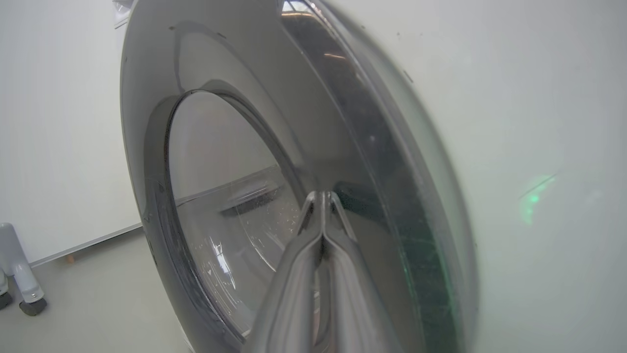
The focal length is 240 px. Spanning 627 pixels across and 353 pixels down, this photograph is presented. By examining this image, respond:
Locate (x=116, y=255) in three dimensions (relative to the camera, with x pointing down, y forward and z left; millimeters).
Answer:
(295, 866, 715)

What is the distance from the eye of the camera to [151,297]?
70.6 cm

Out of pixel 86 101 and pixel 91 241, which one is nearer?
pixel 86 101

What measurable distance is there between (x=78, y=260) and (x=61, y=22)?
76.5 cm

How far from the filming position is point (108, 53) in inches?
27.00

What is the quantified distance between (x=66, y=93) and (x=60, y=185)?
282mm

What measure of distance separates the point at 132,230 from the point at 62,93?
0.60 meters

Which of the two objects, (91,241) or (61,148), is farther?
(91,241)

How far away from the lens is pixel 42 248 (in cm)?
73.7

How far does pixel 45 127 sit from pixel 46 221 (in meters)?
0.30

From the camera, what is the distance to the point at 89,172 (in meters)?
0.76

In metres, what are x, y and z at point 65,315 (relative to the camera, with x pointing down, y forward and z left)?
(0.384, 0.624, 0.677)

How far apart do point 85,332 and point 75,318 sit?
0.07m

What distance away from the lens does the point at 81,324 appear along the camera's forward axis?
0.60 metres

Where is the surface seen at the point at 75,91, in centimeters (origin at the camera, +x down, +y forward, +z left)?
(-23.7, 66.2, 67.6)

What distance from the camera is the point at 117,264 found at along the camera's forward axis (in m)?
0.82

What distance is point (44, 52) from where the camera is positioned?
58.4 centimetres

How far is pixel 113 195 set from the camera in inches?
33.22

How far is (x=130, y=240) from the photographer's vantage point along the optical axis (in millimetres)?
950

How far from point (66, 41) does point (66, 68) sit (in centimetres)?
7.1
